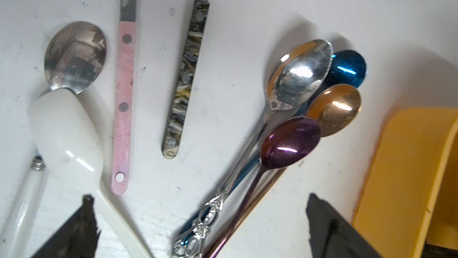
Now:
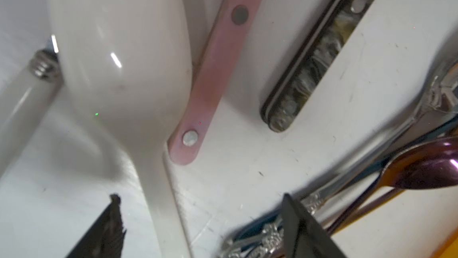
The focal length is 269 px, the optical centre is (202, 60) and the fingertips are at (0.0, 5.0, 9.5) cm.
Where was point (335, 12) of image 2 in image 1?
[176, 86]
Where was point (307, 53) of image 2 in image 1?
[170, 111]
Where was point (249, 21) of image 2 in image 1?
[130, 107]
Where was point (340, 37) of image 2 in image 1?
[184, 96]
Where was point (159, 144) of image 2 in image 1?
[100, 188]
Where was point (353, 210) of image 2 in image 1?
[252, 193]
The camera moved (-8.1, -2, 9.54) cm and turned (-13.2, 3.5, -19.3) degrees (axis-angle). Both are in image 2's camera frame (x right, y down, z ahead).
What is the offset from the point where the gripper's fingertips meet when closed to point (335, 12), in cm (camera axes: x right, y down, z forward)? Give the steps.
Match in image 1: (176, 86)
Lens distortion: small
Without the rotation = (176, 86) rotated by (13.2, -3.5, 19.3) degrees = (162, 12)
Shift in x = 162 - 335 = -173 px
Pixels from centre = 162 - 202 = -40 px
Depth = (focal length × move right - pixels from centre × move ahead) / shift = (269 × (-8.1) - (-40) × 9.54) / (-173) = (-2178.9 - (-381.6)) / (-173) = -1797.3 / (-173) = 10.4 cm
Right of the camera ≈ 5.2 cm
Down from the camera ≈ -1.7 cm
Offset = (right, down, depth) - fingertips = (5.2, -1.7, 10.4) - (0.0, 5.0, 9.5) = (5.2, -6.7, 0.9) cm
Would closing now pinch that exact spot? no
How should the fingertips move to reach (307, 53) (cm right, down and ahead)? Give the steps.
Match in image 1: (170, 111)
Lens distortion: small
Without the rotation = (170, 111) rotated by (13.2, -3.5, 19.3) degrees = (149, 34)
Shift in x = 149 - 307 = -158 px
Pixels from centre = 149 - 202 = -53 px
Depth = (focal length × move right - pixels from centre × move ahead) / shift = (269 × (-8.1) - (-53) × 9.54) / (-158) = (-2178.9 - (-505.62)) / (-158) = -1673.28 / (-158) = 10.6 cm
Right of the camera = (x - centre x) × depth / focal length = (307 - 202) × 10.6 / 269 = 4.1 cm
Down from the camera = (y - centre y) × depth / focal length = (53 - 60) × 10.6 / 269 = -0.3 cm
Offset = (right, down, depth) - fingertips = (4.1, -0.3, 10.6) - (0.0, 5.0, 9.5) = (4.1, -5.3, 1.1) cm
Would closing now pinch that exact spot? no
